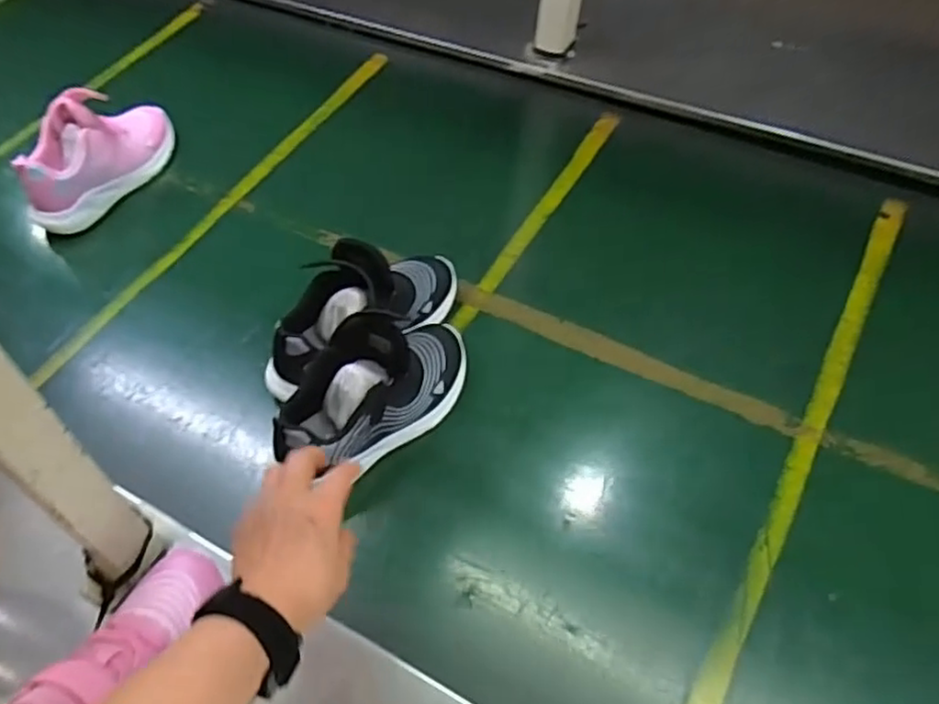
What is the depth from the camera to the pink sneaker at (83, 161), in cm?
84.5
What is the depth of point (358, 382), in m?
0.585
